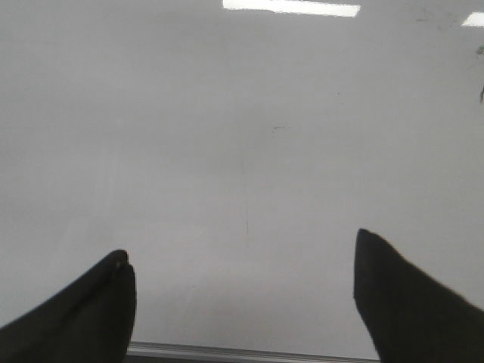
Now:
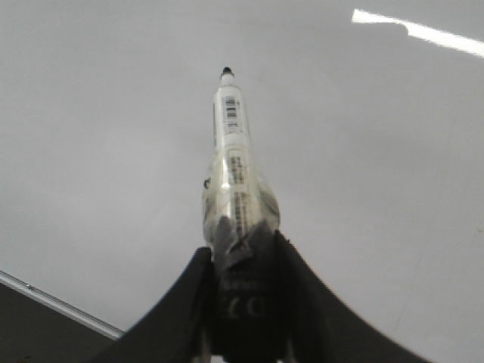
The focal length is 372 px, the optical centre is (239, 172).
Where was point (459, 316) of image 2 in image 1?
[293, 203]
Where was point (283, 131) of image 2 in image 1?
[99, 85]
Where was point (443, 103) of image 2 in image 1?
[216, 27]
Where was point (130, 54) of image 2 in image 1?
out of view
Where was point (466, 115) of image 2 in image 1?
[237, 32]
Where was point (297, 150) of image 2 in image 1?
[118, 100]
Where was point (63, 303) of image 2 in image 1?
out of view
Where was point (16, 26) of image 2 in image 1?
out of view
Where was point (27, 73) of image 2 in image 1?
out of view
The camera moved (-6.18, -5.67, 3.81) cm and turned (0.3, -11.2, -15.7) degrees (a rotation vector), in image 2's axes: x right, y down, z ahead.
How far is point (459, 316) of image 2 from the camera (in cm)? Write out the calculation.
In image 1: (293, 203)
Lens distortion: small
Corrected for the turn = (293, 203) rotated by (-0.3, 11.2, 15.7) degrees = (358, 231)
Parallax in x = 358 - 459 = -101 px
Pixels from centre = 358 - 239 = 119 px
Depth = (focal length × move right - pixels from centre × move ahead) / parallax = (372 × (-6.18) - 119 × 3.81) / (-101) = (-2298.96 - 453.39) / (-101) = -2752.35 / (-101) = 27.3 cm
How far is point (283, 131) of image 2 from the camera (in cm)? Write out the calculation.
In image 1: (99, 85)
Lens distortion: small
Corrected for the turn = (99, 85) rotated by (-0.3, 11.2, 15.7) degrees = (203, 68)
Parallax in x = 203 - 283 = -80 px
Pixels from centre = 203 - 239 = -36 px
Depth = (focal length × move right - pixels from centre × move ahead) / parallax = (372 × (-6.18) - (-36) × 3.81) / (-80) = (-2298.96 - (-137.16)) / (-80) = -2161.8 / (-80) = 27.0 cm
